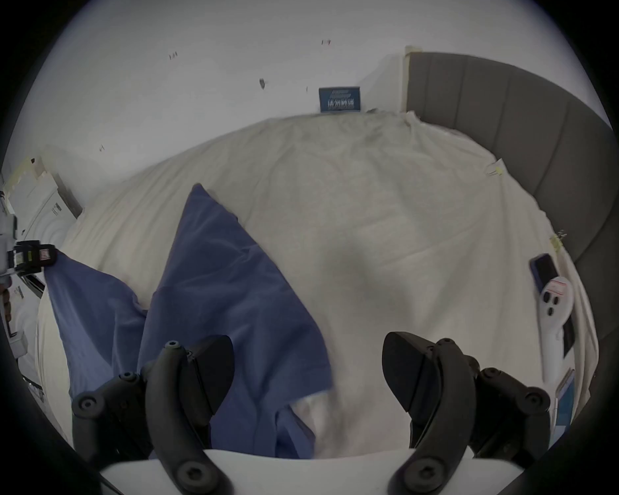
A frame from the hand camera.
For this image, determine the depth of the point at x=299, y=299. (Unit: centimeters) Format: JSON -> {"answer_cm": 16.8}
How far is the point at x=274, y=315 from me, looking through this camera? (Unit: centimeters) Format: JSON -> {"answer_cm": 15.4}
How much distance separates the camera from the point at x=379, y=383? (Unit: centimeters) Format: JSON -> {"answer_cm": 11.9}
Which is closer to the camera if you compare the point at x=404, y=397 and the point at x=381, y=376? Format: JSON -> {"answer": "point at x=404, y=397"}
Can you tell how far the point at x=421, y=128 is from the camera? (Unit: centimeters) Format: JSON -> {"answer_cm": 39.7}
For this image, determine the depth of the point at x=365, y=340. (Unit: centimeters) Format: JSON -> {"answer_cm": 14.3}
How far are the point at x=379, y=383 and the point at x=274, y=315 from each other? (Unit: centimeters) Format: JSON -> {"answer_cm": 10.6}
